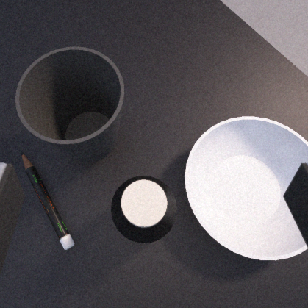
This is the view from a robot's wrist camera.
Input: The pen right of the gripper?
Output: No.
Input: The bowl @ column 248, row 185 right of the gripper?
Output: Yes.
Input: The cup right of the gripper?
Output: No.
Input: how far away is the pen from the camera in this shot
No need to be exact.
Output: It's 29 centimetres away.
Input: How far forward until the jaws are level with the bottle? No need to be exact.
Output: The bottle: 4 centimetres.
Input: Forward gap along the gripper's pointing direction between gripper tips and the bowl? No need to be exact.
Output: Roughly 12 centimetres.
